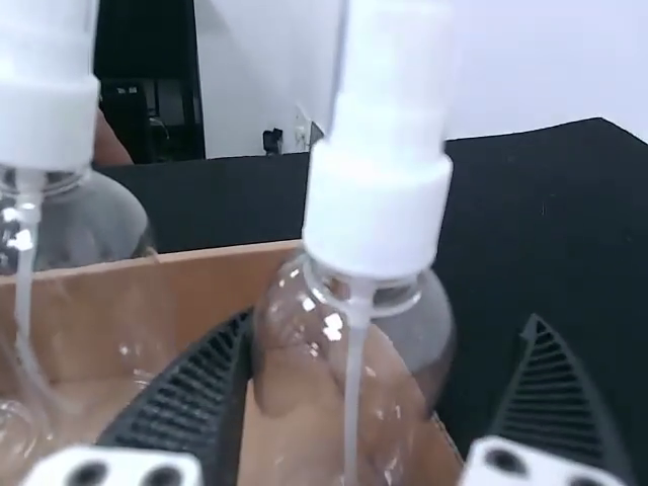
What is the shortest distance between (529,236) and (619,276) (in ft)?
0.165

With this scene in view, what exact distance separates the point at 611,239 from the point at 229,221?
0.749 feet

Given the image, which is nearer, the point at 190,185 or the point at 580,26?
the point at 190,185

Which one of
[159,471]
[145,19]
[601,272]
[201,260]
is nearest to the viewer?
[159,471]

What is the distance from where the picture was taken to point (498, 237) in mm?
273

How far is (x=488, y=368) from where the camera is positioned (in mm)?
200

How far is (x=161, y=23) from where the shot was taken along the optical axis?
1.456 meters

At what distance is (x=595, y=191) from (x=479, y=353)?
0.593ft

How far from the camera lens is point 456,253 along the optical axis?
0.857ft

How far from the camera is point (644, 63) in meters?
0.449

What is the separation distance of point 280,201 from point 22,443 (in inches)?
7.56

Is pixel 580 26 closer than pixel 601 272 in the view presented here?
No

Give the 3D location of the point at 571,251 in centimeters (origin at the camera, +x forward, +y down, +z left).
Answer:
(26.5, 0.8, -14.5)

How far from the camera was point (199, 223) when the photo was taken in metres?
0.279

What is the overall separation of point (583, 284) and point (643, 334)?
0.122 ft

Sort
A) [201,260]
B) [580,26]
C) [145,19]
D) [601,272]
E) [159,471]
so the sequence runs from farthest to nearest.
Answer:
1. [145,19]
2. [580,26]
3. [601,272]
4. [201,260]
5. [159,471]

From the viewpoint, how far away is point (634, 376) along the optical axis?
0.198m

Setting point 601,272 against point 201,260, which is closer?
point 201,260

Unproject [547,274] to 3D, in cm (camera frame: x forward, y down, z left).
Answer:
(24.8, 2.0, -12.3)

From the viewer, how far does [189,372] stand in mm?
98

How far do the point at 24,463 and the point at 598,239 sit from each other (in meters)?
0.299

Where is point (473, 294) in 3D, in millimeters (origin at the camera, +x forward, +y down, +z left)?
(234, 29, -79)

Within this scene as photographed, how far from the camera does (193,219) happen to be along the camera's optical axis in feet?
0.923
